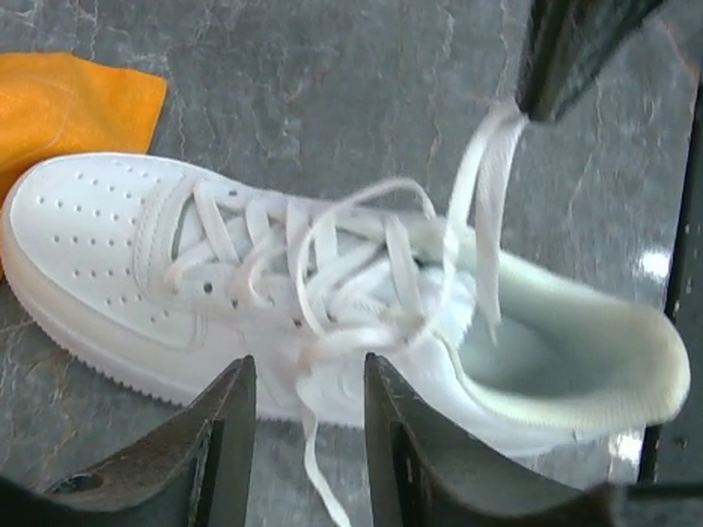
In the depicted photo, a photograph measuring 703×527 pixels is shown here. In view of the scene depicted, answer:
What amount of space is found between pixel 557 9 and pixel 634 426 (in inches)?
6.07

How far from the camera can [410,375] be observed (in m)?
0.20

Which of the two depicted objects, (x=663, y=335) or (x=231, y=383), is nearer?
(x=231, y=383)

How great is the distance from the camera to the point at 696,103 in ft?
1.38

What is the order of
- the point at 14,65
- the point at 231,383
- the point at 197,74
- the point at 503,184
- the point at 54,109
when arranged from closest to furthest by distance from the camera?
the point at 231,383 → the point at 503,184 → the point at 54,109 → the point at 14,65 → the point at 197,74

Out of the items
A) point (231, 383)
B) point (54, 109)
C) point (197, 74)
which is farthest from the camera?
point (197, 74)

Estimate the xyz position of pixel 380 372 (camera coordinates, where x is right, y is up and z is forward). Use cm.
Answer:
(0.6, -2.5, 13.4)

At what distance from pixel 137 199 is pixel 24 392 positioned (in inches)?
4.25

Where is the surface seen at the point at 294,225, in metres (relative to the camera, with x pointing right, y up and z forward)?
(-0.021, 0.014, 0.215)

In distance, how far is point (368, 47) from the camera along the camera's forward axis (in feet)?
1.19

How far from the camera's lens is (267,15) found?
0.35 metres

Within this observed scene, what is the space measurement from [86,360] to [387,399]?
0.633ft

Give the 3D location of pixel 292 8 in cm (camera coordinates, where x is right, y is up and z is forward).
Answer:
(-3.5, 15.2, 35.8)

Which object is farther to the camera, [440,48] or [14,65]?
[440,48]

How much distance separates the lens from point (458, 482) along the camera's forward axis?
0.08 meters

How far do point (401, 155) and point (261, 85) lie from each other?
0.09m

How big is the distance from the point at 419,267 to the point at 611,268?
0.20 m

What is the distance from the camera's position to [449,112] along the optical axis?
36.5 centimetres

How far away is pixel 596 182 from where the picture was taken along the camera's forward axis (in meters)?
0.38

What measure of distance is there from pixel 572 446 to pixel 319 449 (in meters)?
0.14

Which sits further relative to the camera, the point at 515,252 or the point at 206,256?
the point at 515,252

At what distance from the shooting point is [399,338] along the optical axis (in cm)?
20.0

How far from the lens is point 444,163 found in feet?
1.16
